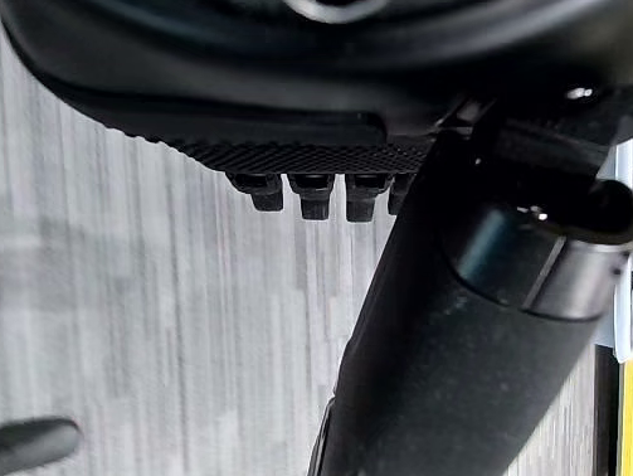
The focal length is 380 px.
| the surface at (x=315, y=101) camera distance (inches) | 2.4 |
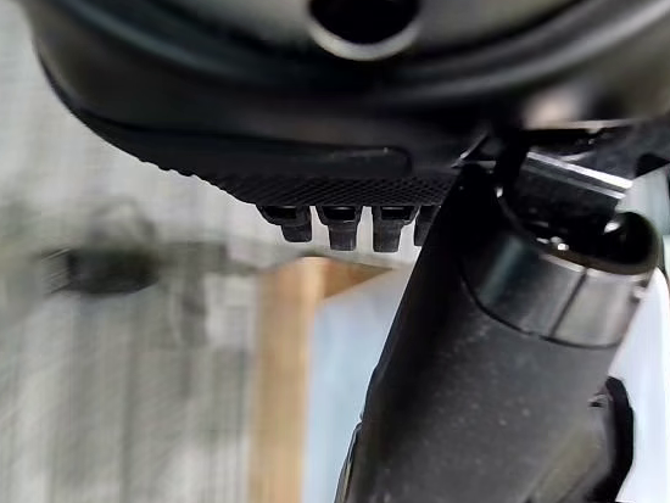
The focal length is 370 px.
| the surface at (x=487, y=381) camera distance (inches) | 2.7 |
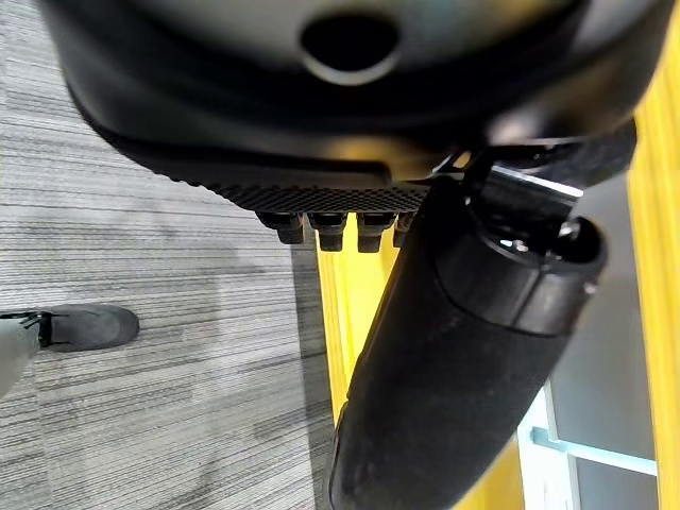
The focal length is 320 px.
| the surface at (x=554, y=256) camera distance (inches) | 2.5 |
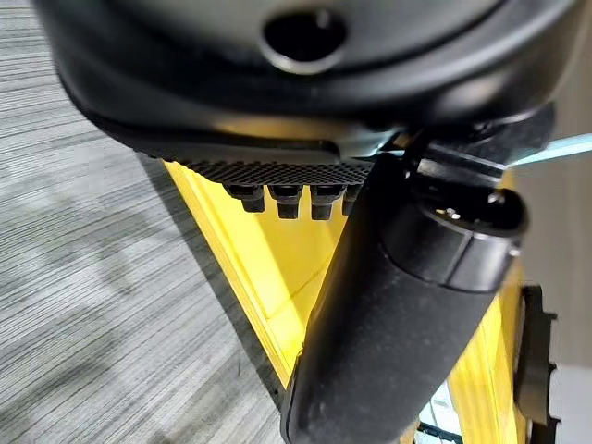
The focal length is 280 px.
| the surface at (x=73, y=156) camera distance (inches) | 20.1 |
